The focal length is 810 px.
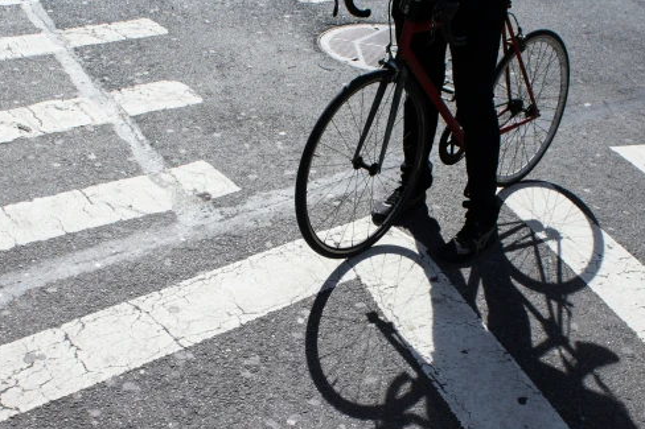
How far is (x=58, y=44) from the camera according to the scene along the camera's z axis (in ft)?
21.8

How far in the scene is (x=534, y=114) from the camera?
5.03m

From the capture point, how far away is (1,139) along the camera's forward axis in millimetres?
5202

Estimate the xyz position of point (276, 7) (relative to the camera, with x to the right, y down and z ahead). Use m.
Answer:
(-0.43, -2.00, 7.86)

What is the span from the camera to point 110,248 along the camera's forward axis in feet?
14.0

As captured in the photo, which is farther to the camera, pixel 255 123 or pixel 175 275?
pixel 255 123

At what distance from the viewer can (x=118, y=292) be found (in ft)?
13.0

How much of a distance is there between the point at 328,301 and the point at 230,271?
0.55m

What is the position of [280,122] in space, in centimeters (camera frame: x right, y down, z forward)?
(-29, -65, 572)

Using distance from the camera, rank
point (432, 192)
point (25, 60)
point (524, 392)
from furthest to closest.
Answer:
point (25, 60) → point (432, 192) → point (524, 392)

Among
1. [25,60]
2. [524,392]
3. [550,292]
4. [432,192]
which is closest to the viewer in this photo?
[524,392]

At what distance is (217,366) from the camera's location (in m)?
3.53

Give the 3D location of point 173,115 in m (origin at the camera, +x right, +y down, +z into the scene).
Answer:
(-1.03, -0.69, 5.68)

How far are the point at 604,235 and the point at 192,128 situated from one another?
278 centimetres

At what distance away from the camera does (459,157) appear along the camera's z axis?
4.88m

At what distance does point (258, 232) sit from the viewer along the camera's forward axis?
4.49 m

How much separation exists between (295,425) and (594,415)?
132 centimetres

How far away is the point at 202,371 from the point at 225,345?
20 centimetres

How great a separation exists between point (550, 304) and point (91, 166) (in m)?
2.83

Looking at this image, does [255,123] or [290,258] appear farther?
[255,123]

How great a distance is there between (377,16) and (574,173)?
10.4ft

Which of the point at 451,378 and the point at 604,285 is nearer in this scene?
the point at 451,378

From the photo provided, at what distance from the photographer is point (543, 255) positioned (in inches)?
179
